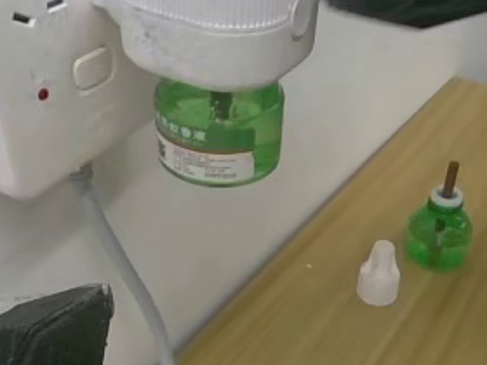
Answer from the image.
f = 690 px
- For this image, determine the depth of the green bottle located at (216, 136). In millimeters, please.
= 201
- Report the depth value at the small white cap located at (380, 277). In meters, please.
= 0.423
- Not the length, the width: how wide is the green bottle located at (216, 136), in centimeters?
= 3.8
